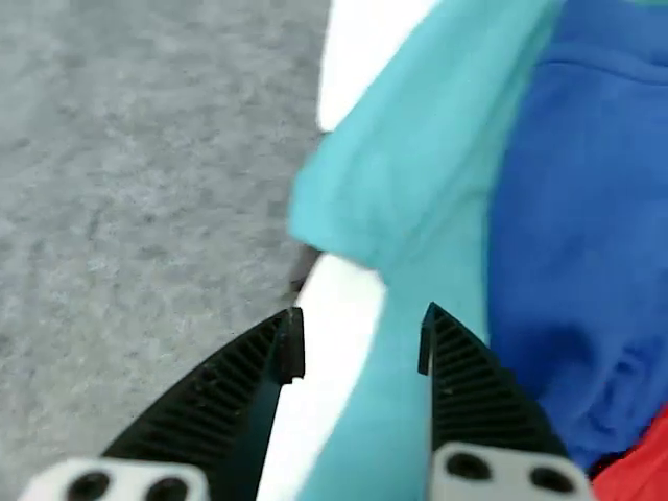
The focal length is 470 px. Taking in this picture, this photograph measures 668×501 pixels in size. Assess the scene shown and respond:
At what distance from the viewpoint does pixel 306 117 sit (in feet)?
0.65

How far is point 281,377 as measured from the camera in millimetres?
119

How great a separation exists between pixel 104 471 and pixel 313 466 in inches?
6.15

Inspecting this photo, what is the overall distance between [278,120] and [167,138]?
0.150 ft

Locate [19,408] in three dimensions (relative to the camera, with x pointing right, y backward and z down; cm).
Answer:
(-12.8, -20.2, 7.0)

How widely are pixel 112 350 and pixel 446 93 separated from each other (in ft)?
0.57

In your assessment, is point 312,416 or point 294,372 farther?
point 312,416

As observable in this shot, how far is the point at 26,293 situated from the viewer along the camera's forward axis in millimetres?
197

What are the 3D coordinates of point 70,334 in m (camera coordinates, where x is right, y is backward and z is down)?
(-0.105, -0.200, 0.038)

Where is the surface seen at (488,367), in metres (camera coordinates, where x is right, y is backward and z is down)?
(0.036, -0.102, 0.026)

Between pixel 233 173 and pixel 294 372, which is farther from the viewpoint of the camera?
pixel 233 173

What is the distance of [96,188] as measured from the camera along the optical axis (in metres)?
0.20

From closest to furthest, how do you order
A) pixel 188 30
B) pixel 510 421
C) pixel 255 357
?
pixel 510 421, pixel 255 357, pixel 188 30

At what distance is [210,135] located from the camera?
19.6 cm

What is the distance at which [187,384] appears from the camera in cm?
9.7

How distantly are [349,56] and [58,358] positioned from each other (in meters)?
0.17

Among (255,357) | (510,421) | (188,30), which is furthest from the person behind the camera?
(188,30)

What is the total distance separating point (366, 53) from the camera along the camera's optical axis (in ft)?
0.65

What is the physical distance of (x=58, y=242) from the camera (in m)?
0.20

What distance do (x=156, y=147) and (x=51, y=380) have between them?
108 millimetres

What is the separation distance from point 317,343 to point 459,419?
0.403 feet

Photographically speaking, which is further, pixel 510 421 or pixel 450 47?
pixel 450 47

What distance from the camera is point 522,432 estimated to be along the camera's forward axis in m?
0.08
